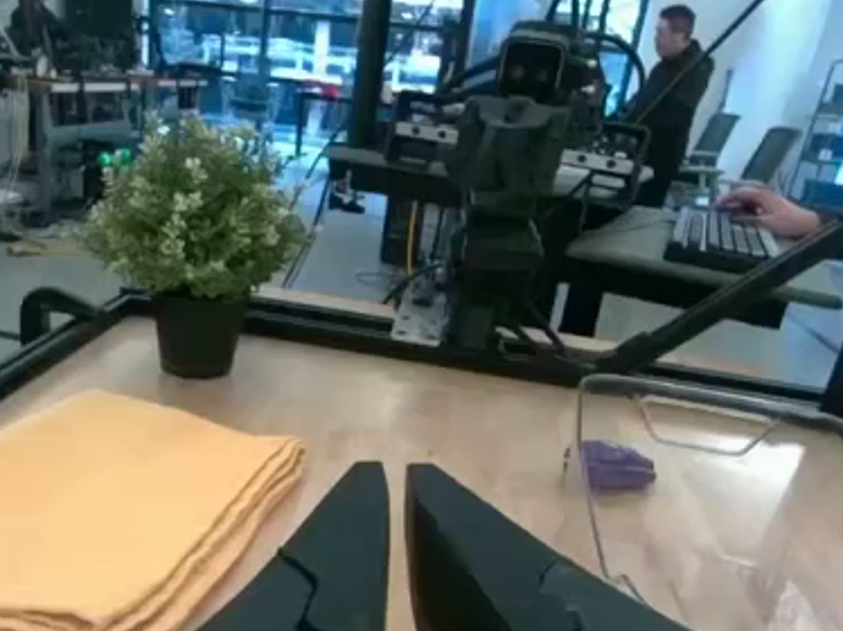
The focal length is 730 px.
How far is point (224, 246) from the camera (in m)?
0.548
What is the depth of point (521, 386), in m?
0.709
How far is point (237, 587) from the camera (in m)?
0.397
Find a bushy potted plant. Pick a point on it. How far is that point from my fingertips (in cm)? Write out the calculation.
Where the fingertips would meet: at (402, 501), depth ~ 11.0 cm
Bushy potted plant: at (197, 228), depth ~ 54.2 cm
Ahead = object depth - fingertip depth = 54.2 - 11.0 = 43.2 cm
Right of the fingertips ~ -11.2 cm
Down from the fingertips ~ -12.7 cm
Straight-line distance = sqrt(ahead**2 + right**2 + down**2) = sqrt(43.2**2 + (-11.2)**2 + (-12.7)**2) = 46.4 cm
